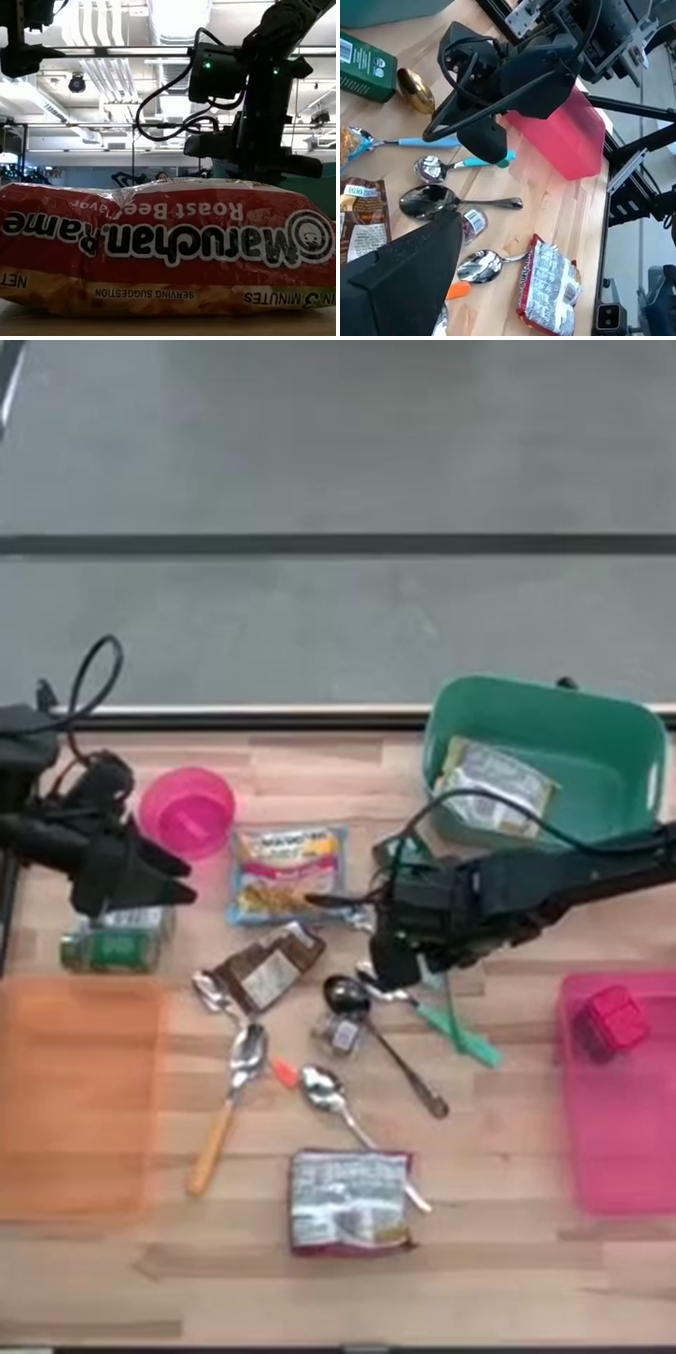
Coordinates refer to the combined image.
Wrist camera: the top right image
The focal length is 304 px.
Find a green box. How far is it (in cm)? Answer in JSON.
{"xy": [351, 63], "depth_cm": 32.9}
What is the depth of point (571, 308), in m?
0.448
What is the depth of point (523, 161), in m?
0.549
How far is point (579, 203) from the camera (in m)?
0.639
